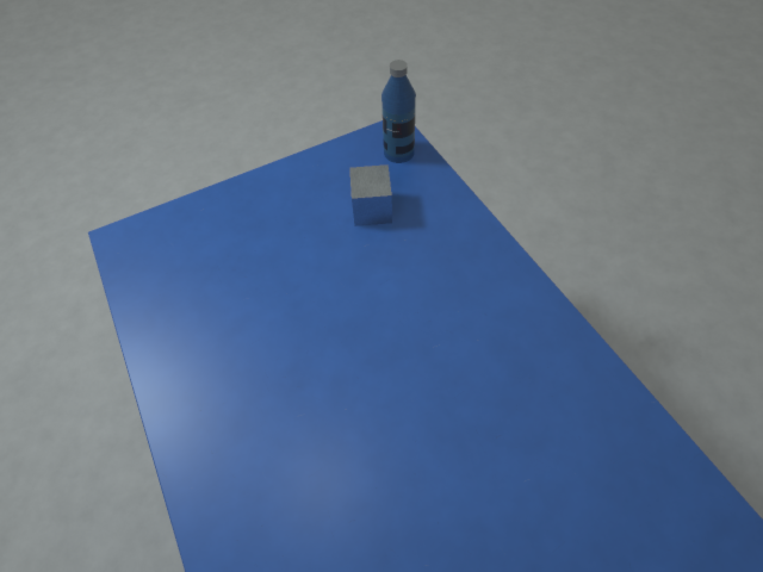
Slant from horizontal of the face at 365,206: 90°
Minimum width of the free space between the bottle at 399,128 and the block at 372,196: 3.2 inches
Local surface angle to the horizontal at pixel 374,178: 0°
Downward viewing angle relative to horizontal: 56°
